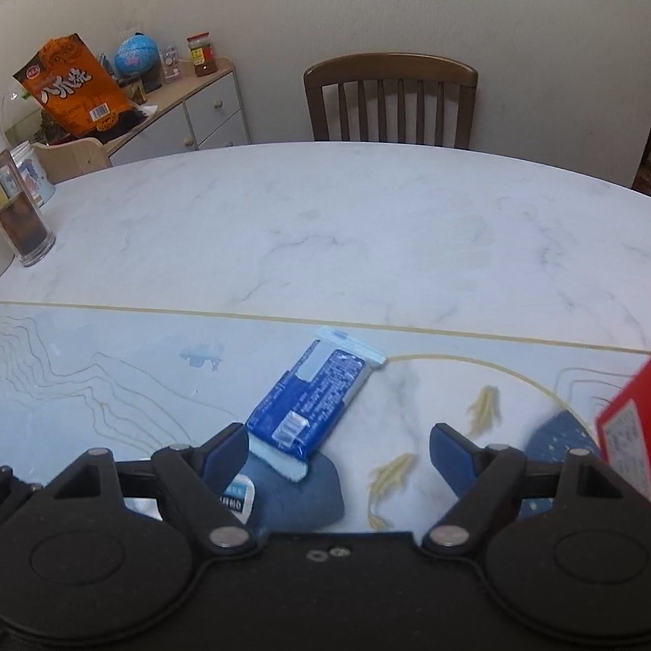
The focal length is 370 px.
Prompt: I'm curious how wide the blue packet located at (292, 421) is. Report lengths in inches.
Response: 1.7 in

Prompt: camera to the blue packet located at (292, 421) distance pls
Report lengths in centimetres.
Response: 20.5 cm

